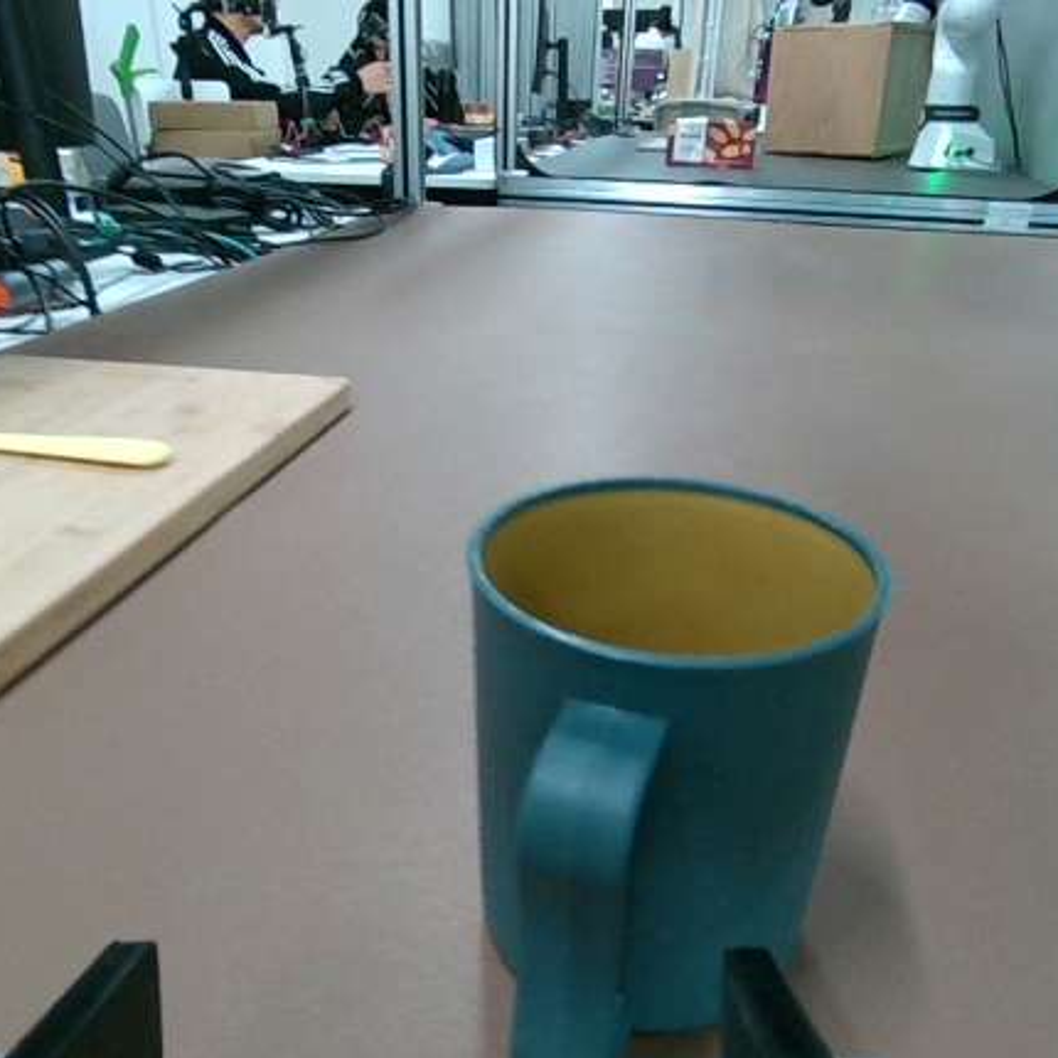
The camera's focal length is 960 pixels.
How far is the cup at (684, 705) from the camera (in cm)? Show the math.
Actual span ~ 11.3 cm
Opposite edges: (675, 482), (698, 1025)
Span in the image = sqrt((698 - 675)**2 + (1025 - 482)**2) = 543 px
Distance = focal length * actual span / span in the image = 960 * 11.3 / 543 = 20.0 cm
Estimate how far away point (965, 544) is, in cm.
40.9
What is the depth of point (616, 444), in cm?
51.5
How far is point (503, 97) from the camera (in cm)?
194.1
